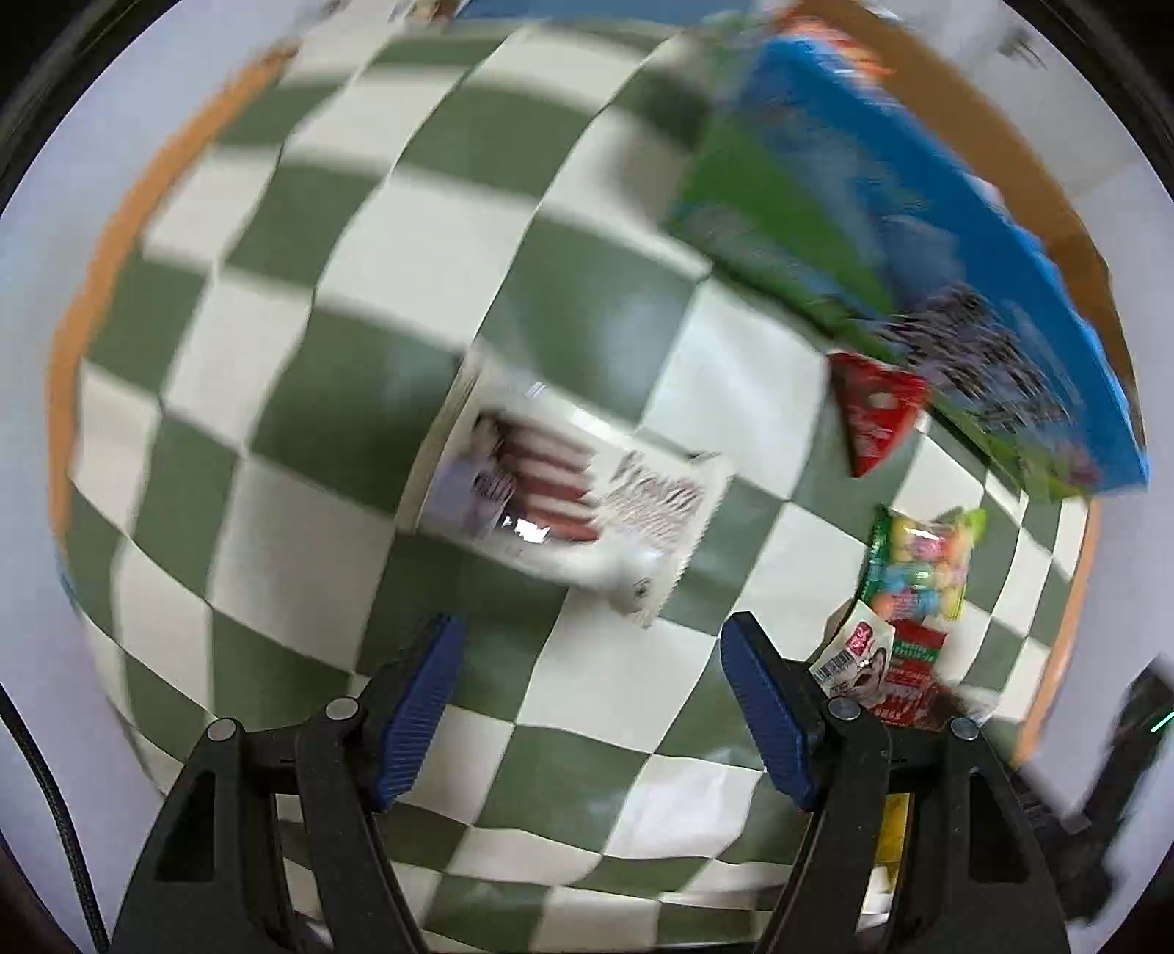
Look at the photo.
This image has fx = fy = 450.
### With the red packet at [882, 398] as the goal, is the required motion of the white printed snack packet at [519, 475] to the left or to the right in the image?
right

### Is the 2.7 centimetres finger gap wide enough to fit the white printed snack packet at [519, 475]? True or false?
false

